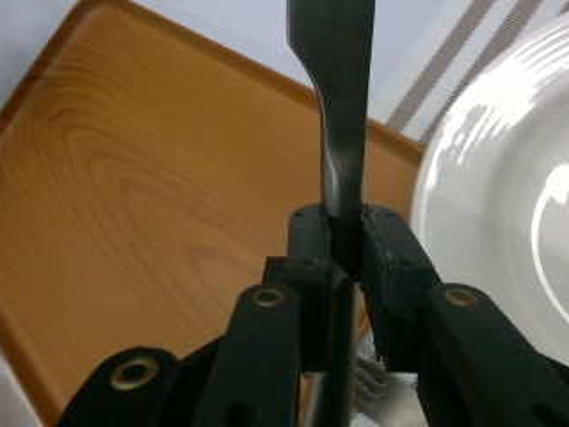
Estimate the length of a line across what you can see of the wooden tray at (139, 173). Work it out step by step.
True size ≈ 26.7 cm
Edge pixels: (14, 367), (231, 54)
Size in the image = √((231 - 14)² + (367 - 54)²) = 381 px
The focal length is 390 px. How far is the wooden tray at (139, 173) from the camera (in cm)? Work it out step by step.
Depth = focal length × true size / size in the image = 390 × 26.7 / 381 = 27.3 cm
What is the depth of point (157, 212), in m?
0.263
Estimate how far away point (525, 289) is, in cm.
16.6
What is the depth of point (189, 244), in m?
0.247
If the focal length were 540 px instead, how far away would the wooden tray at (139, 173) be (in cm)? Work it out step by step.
Depth = focal length × true size / size in the image = 540 × 26.7 / 381 = 37.8 cm
